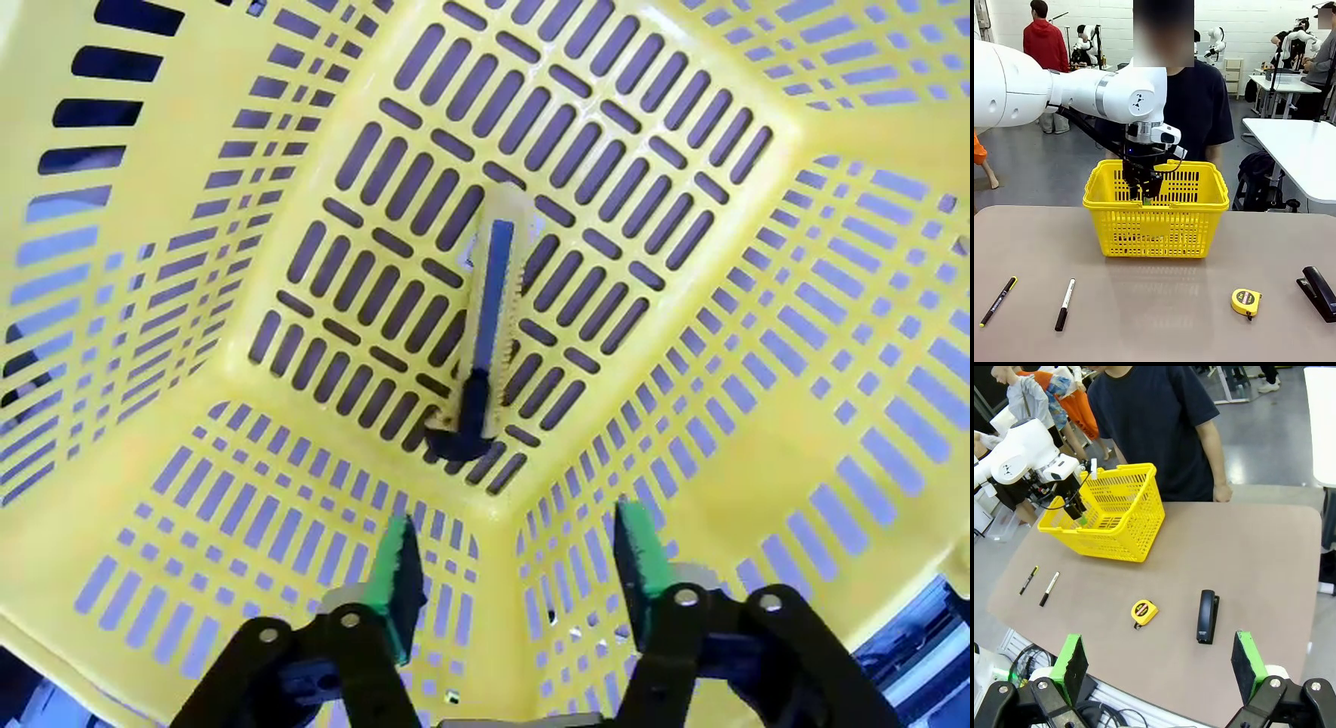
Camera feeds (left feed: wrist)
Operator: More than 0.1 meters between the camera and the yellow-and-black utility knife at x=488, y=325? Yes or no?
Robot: Yes.
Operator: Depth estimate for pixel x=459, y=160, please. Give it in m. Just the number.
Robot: 0.235
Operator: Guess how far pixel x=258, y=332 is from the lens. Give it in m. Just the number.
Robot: 0.272
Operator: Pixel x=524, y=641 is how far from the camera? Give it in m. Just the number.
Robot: 0.244
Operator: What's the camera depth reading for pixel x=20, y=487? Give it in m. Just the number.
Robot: 0.138
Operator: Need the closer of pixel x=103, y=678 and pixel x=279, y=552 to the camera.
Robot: pixel x=103, y=678
